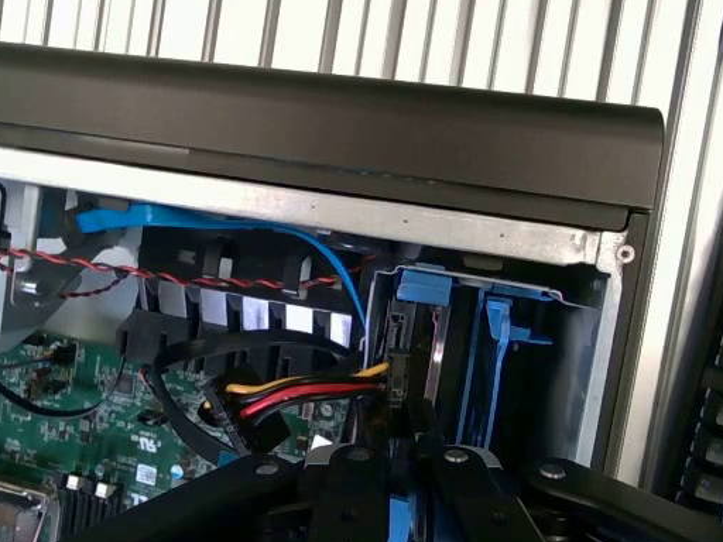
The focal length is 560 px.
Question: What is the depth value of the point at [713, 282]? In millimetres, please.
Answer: roughly 303 millimetres

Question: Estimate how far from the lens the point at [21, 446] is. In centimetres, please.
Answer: roughly 36.8 centimetres

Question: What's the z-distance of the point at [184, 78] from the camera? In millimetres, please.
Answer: roughly 175 millimetres

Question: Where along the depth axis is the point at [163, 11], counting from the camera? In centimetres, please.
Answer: roughly 36.0 centimetres

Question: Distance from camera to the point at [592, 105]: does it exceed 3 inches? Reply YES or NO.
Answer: YES

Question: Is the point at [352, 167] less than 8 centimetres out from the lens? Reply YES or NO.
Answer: NO

